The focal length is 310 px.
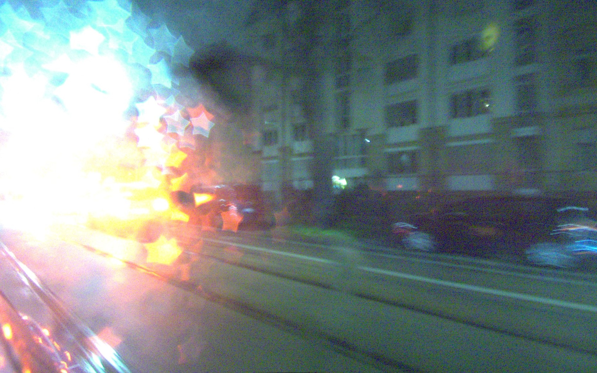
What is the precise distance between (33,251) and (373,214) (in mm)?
11881

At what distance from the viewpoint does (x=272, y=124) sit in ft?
88.6

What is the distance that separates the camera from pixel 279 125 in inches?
1039

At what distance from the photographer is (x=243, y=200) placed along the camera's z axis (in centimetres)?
1349

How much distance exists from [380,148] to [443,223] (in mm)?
13323

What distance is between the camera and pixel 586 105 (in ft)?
44.7

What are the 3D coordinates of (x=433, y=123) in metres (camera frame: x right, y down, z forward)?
(8.11, -3.46, 17.95)

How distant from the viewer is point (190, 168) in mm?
36408

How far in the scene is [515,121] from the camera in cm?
1553

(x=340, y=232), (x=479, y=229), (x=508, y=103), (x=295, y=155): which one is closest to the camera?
(x=479, y=229)

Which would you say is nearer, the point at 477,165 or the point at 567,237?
the point at 567,237

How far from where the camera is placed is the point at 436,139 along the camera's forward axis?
58.7 ft

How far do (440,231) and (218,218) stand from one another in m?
9.27

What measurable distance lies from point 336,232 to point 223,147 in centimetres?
2768

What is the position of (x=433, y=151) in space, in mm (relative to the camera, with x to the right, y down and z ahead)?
(8112, -1917, 17972)

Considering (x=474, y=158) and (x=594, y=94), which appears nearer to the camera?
(x=594, y=94)

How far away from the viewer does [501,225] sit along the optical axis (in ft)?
22.1

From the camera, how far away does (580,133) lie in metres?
14.0

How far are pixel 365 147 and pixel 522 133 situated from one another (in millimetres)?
10631

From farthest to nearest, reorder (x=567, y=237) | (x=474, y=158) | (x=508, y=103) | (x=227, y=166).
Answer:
(x=227, y=166) → (x=474, y=158) → (x=508, y=103) → (x=567, y=237)

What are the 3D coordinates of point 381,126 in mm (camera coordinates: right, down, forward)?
(5681, -3727, 20121)

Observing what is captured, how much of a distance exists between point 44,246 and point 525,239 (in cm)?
1178

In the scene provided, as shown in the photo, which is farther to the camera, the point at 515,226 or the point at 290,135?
the point at 290,135
